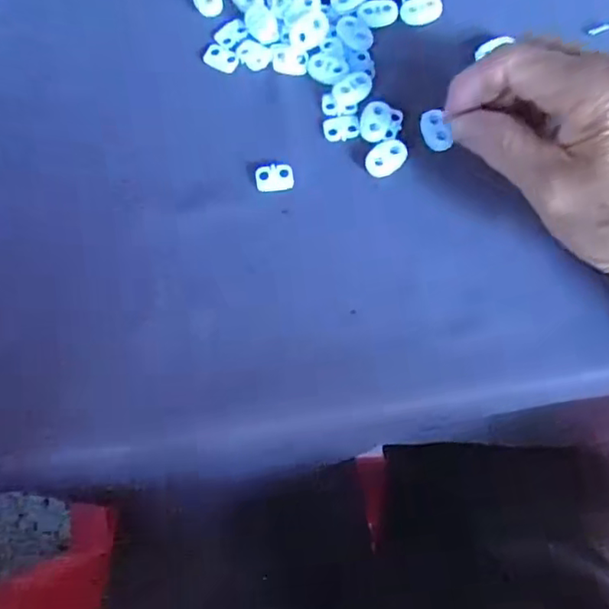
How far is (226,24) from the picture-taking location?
1.083 ft

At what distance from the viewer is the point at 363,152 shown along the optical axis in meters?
0.308

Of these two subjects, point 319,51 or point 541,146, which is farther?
point 319,51

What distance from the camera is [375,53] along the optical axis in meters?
0.322

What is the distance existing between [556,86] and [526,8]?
0.131 metres

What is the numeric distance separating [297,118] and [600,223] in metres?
0.158

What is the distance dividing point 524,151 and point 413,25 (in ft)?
0.395

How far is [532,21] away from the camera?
1.089ft

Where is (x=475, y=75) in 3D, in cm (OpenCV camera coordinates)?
(7.4, -9.9, 25.9)

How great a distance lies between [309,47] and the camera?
319 millimetres

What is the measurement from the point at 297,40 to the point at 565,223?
0.172 meters

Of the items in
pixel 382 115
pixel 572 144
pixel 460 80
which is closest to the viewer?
pixel 572 144

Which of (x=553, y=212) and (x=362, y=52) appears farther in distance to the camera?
(x=362, y=52)

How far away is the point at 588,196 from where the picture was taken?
0.775 feet

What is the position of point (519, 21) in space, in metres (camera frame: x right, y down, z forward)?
(0.119, -0.157, 0.333)

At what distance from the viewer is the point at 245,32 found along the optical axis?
12.87 inches

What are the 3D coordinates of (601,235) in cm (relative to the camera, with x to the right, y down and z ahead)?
(11.8, -2.7, 23.7)

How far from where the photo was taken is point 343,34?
0.320 metres

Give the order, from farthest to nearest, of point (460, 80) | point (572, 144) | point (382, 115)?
point (382, 115) > point (460, 80) > point (572, 144)

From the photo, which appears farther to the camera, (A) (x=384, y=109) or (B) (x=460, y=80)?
(A) (x=384, y=109)

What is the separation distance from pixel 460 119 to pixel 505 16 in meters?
0.110

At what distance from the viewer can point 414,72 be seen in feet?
1.060

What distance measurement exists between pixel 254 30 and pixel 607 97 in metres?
0.188
